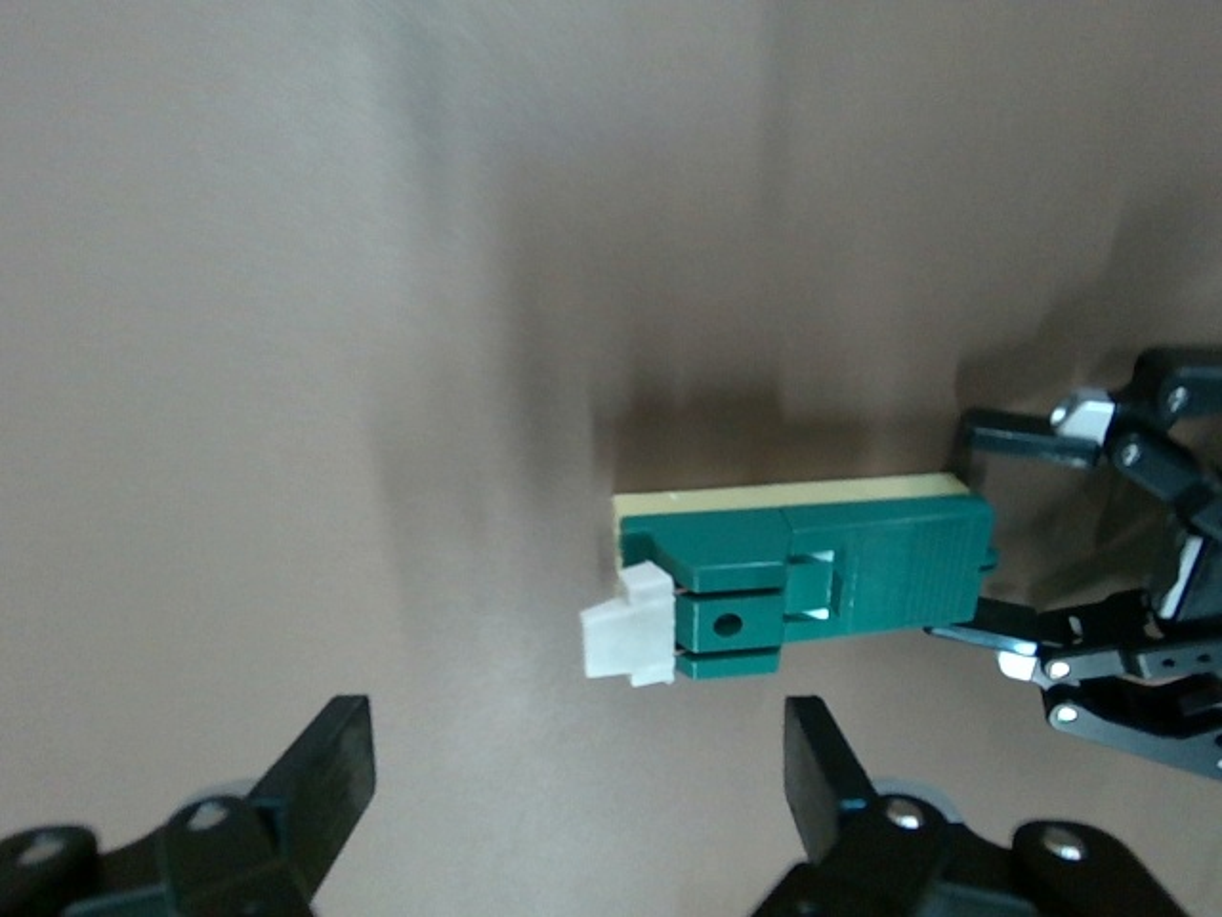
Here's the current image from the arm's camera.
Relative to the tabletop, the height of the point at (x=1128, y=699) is 1.5 in.
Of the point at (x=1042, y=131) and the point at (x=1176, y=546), the point at (x=1042, y=131) is lower.
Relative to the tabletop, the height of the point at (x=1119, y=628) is 1.4 in.
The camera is 8.7 in above the tabletop.
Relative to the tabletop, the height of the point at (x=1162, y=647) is 1.9 in.
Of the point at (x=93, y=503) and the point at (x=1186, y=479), the point at (x=93, y=503) is lower.
